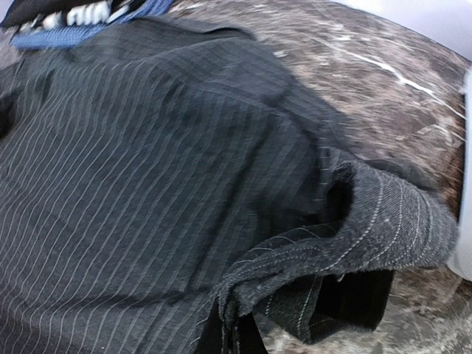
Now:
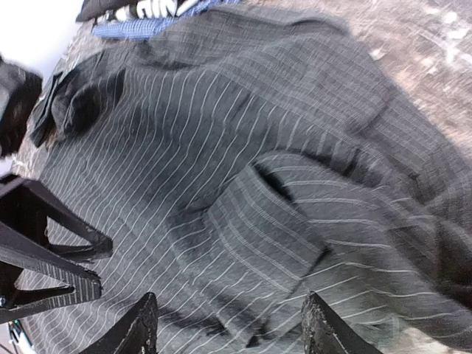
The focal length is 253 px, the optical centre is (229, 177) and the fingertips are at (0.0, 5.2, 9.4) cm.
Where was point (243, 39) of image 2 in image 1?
[167, 44]
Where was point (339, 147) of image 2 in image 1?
[260, 113]
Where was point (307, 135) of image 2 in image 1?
[233, 108]
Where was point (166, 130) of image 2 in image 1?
[99, 120]
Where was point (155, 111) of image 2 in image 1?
[89, 103]
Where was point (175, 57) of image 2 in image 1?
[104, 59]
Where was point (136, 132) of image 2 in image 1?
[66, 127]
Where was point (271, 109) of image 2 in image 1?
[200, 93]
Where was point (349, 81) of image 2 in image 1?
[259, 70]
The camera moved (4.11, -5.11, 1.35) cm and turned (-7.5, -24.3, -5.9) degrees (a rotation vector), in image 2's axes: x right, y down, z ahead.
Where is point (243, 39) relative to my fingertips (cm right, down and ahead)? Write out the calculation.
In image 1: (167, 44)
Lens distortion: too large to triangulate
Depth by eye ≈ 23.7 cm
Right of the camera ≈ 1.4 cm
Down from the camera ≈ -14.4 cm
Offset = (right, down, depth) − fingertips = (1.4, -14.4, 23.7) − (0.0, 5.2, 9.4) = (1.4, -19.6, 14.3) cm
Is that point where the fingertips would close? no
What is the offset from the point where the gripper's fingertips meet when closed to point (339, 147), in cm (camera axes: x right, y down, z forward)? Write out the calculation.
In image 1: (260, 113)
Lens distortion: small
With the camera's turn undone = (260, 113) rotated by (7.5, 24.3, 5.9) degrees = (398, 72)
Parallax in y = 72 − 147 = -75 px
Pixels from centre = 72 − 177 = -105 px
Depth = (focal length × move down − pixels from centre × move ahead) / parallax = (253 × (-5.11) − (-105) × 1.35) / (-75) = (-1292.83 − (-141.75)) / (-75) = -1151.08 / (-75) = 15.3 cm
Right of the camera ≈ 7.2 cm
Down from the camera ≈ -2.0 cm
Offset = (right, down, depth) − fingertips = (7.2, -2.0, 15.3) − (0.0, 5.2, 9.4) = (7.2, -7.2, 5.9) cm
Is that point where the fingertips would close? no
